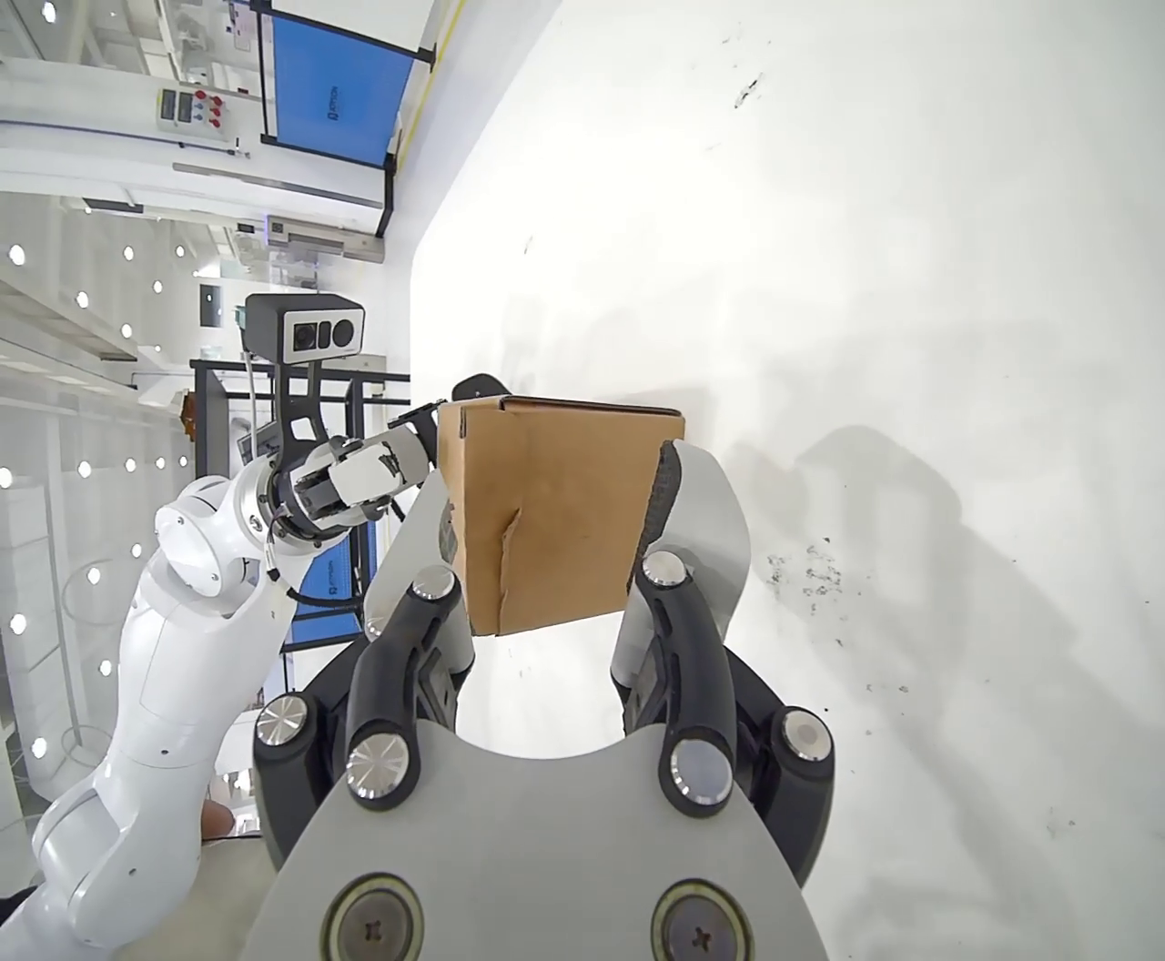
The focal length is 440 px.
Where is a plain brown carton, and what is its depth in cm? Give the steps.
Pixel: (548, 485)
Edge pixels: (561, 400), (561, 622)
Apparent size = 622 − 400 = 222 px
Real size ≈ 7.7 cm
Distance from the camera = focal length × real size ÷ apparent size = 440 × 7.7 ÷ 222 = 15.3 cm
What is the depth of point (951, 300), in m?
0.097
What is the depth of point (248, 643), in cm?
32.6
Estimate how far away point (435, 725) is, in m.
0.063
